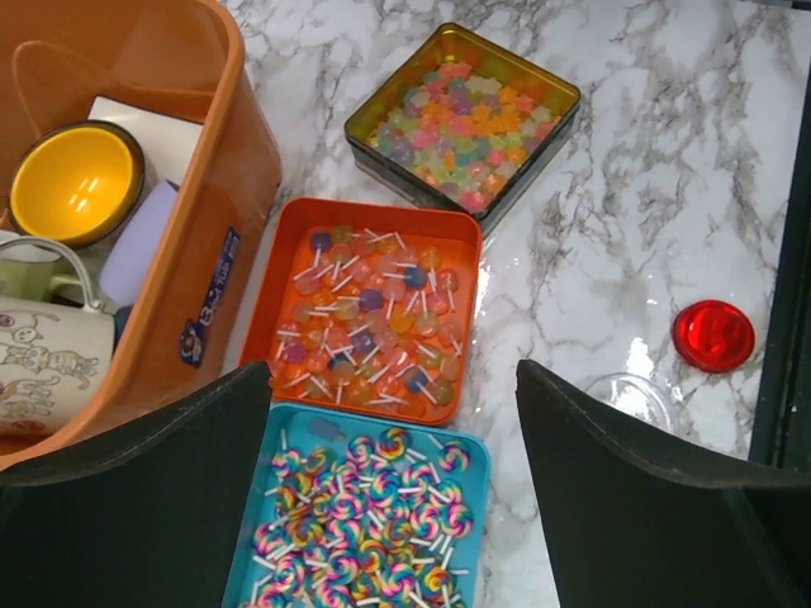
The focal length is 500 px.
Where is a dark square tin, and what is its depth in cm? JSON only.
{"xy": [380, 152], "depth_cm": 46.8}
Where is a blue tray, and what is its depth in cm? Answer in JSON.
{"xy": [472, 532], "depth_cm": 39.7}
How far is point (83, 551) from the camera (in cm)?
6.7
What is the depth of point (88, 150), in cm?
45.2
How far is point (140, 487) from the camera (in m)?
0.08
